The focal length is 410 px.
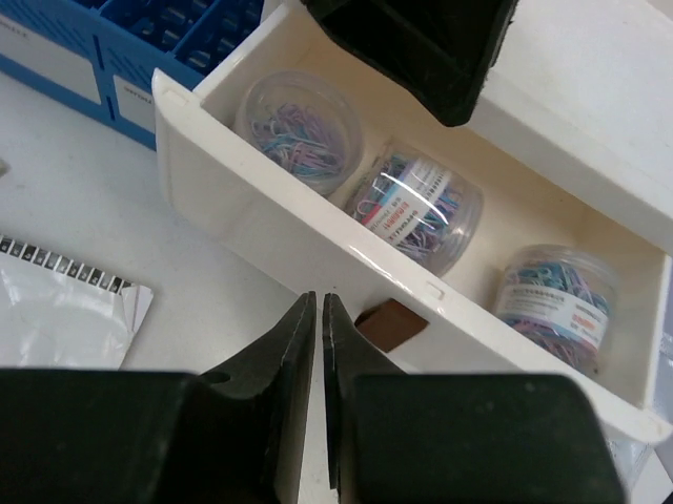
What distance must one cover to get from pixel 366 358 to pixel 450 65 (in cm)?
11.3

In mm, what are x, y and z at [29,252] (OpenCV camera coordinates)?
(-220, -4, 291)

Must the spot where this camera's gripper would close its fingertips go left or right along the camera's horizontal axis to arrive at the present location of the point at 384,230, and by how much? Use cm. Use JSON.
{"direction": "right", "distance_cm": 2.8}

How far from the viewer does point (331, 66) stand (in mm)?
236

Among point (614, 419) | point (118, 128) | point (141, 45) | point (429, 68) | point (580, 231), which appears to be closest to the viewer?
point (429, 68)

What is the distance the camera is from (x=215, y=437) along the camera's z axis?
0.043m

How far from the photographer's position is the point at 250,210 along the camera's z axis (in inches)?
6.65

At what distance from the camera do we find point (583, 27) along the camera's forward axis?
0.234 metres

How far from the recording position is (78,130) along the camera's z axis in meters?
0.359

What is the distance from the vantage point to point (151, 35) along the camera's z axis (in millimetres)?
373

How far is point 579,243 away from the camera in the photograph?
27.9 centimetres

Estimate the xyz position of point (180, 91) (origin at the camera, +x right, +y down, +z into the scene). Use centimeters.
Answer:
(-5.7, -6.1, 15.0)

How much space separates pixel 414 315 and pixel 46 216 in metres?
0.314

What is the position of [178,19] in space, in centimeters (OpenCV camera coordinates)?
(-14.9, -22.4, 38.2)

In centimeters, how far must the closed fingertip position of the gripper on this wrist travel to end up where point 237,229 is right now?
6.4

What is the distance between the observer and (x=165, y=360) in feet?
1.066

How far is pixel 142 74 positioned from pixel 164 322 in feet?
0.616

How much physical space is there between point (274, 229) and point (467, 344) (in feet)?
0.306

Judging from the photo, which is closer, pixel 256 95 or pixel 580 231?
pixel 256 95

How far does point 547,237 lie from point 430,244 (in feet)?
0.418

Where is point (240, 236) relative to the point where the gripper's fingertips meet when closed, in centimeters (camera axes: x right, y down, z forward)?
(-3.9, -2.7, 4.6)

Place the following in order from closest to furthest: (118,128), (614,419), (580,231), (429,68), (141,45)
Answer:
1. (429,68)
2. (614,419)
3. (141,45)
4. (580,231)
5. (118,128)

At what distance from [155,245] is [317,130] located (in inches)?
8.50

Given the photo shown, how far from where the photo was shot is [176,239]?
35.8cm

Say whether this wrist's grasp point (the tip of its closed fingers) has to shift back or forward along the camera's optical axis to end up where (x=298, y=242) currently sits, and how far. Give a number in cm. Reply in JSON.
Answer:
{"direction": "forward", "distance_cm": 2.1}

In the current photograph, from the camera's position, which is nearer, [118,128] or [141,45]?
[141,45]

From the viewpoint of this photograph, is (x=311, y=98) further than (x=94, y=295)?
No
